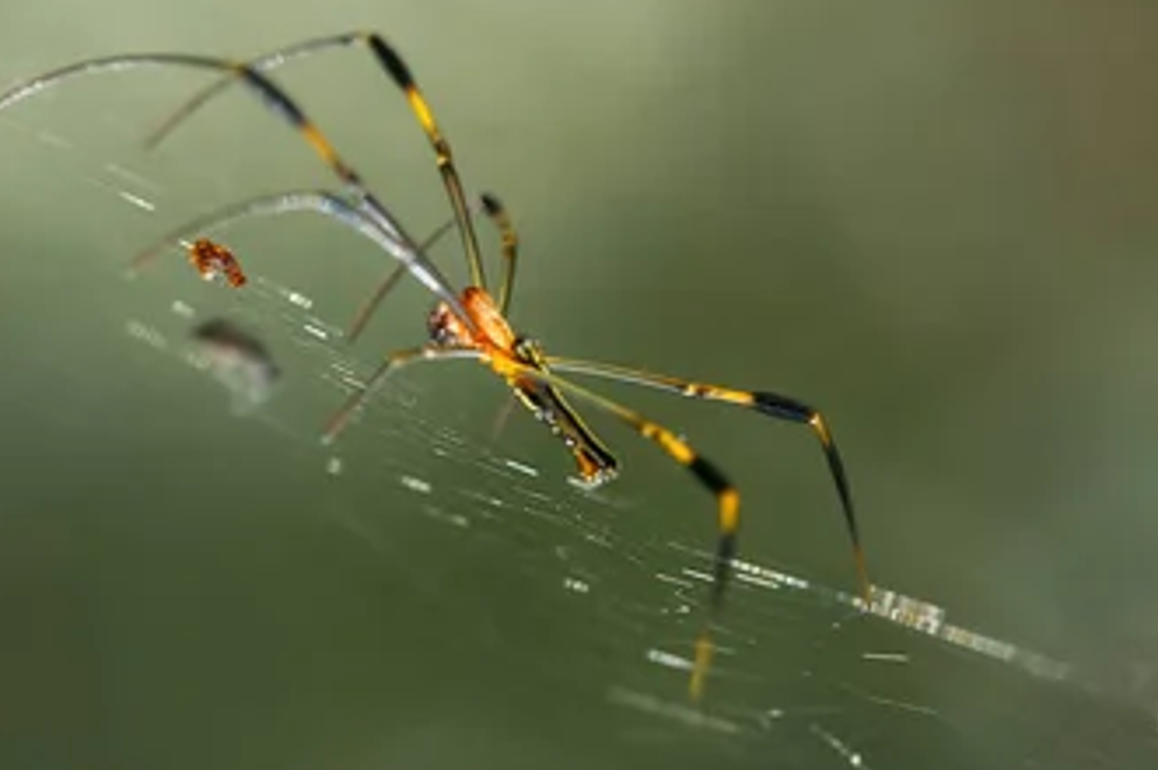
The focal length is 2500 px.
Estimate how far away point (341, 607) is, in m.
0.244
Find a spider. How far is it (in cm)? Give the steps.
Pixel: (463, 306)
Edge pixels: (120, 54), (869, 600)
Apparent size = √((869 − 120)² + (600 − 54)²) = 927 px
True size ≈ 7.3 cm
Distance from the camera = focal length × true size ÷ apparent size = 2500 × 7.3 ÷ 927 = 19.7 cm
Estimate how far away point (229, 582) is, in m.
0.245
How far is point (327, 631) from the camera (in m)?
0.243
